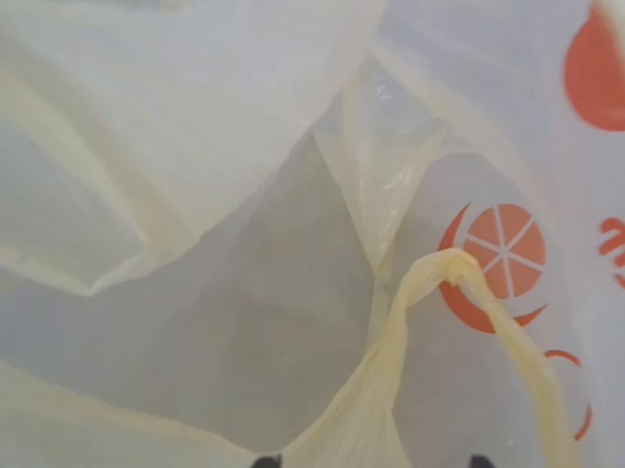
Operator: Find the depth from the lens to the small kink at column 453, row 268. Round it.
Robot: 26 cm
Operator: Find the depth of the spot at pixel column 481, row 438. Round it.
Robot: 24 cm
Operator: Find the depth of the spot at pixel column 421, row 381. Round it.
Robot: 25 cm
